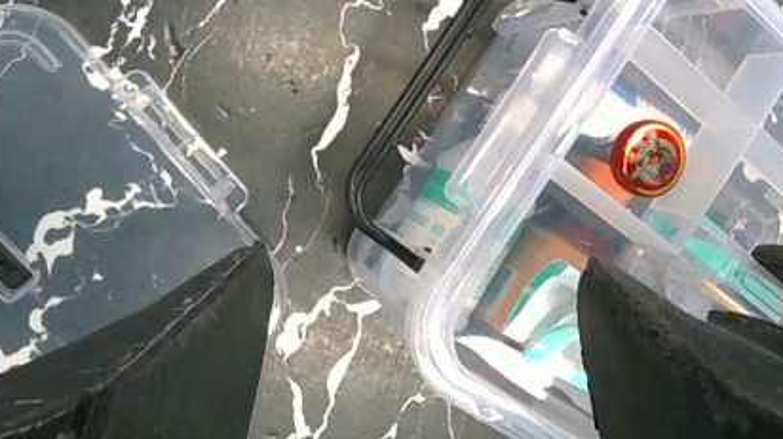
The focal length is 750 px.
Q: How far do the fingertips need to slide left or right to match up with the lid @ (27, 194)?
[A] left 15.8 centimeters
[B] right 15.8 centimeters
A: [A] left 15.8 centimeters
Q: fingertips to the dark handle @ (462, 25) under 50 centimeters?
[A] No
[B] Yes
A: [B] Yes
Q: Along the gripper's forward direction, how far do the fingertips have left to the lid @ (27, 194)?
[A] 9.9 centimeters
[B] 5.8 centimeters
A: [A] 9.9 centimeters
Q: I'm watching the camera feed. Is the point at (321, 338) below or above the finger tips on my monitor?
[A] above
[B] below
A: [B] below
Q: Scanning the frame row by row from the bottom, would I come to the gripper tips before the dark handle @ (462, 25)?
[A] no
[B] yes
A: [B] yes
